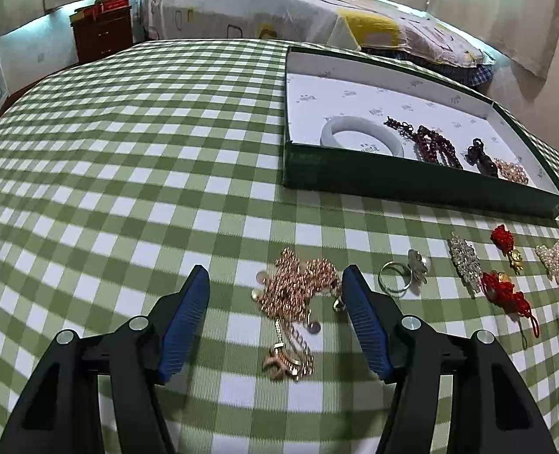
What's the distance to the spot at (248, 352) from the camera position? approx. 10.8 centimetres
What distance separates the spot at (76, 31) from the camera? approx. 103.6 centimetres
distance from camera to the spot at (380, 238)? approx. 15.3 centimetres
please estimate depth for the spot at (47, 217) approx. 13.3 centimetres
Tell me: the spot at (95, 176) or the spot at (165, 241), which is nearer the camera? the spot at (165, 241)
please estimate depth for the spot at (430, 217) approx. 16.8 centimetres
